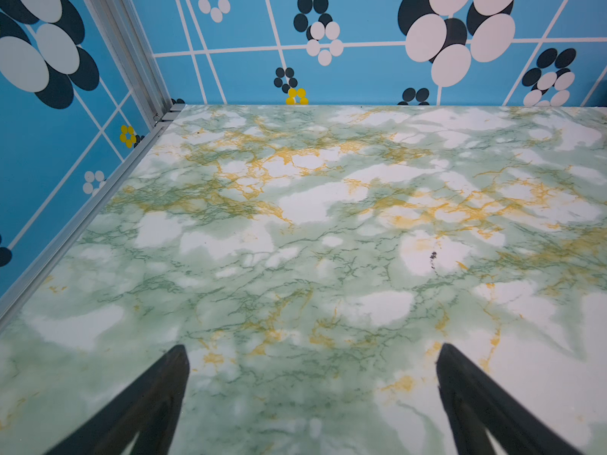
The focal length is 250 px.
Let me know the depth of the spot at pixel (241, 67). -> 0.396 meters or so.
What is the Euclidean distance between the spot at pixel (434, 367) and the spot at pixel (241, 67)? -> They're about 0.437 meters apart.
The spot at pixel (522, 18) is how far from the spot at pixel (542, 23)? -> About 0.030 meters apart.
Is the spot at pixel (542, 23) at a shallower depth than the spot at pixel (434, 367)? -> No.
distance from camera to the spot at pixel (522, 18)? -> Roughly 0.322 meters.
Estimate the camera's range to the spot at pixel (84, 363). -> It's 0.179 meters away.
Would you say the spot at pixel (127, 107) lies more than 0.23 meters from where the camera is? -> Yes.
